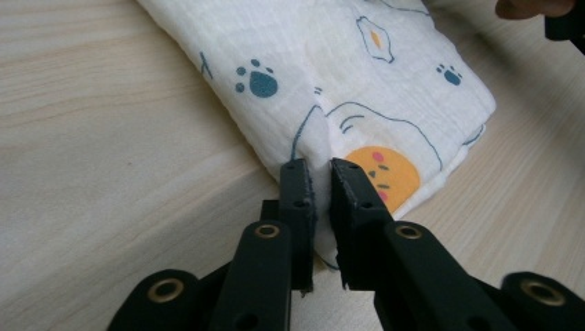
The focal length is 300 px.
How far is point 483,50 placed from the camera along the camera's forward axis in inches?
8.74

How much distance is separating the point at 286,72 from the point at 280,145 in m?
0.026

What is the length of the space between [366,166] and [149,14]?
0.109 meters

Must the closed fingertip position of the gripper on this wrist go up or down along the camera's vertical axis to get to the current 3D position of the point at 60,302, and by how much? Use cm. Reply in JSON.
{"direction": "down", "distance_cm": 2.8}

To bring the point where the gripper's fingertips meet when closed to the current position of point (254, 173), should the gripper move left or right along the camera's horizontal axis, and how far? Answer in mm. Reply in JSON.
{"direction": "left", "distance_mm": 24}

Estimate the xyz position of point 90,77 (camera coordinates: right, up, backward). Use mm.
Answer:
(-71, 31, -104)

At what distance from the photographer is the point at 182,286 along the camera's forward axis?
5.5cm

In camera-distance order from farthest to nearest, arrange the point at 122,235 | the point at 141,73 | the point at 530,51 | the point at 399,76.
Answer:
the point at 530,51 → the point at 399,76 → the point at 141,73 → the point at 122,235

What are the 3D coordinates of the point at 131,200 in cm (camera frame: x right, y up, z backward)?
(-5.0, -1.1, -9.3)

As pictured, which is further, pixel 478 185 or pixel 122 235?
pixel 478 185

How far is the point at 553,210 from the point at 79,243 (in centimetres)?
23.0

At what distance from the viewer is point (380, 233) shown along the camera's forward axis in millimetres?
70

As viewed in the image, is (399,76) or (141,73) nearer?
(141,73)

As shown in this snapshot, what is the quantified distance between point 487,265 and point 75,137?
173mm

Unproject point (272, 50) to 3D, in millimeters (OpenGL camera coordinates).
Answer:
(-7, 40, -103)

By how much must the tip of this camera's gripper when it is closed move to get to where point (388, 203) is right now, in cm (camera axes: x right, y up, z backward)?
(2.8, -0.7, -0.3)

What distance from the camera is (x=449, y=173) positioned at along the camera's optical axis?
0.463 feet

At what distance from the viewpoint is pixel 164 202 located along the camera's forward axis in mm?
97

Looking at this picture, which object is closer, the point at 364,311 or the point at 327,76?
the point at 364,311

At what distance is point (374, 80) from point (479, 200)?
0.271 ft

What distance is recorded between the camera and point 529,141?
0.635ft

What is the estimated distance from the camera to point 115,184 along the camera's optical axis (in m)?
0.093

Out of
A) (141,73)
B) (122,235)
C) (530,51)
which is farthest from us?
(530,51)

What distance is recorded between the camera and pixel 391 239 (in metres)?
0.064

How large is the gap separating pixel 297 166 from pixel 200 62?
0.150ft

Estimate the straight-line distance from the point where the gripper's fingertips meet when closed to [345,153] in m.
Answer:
0.016

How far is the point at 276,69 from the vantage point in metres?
0.100
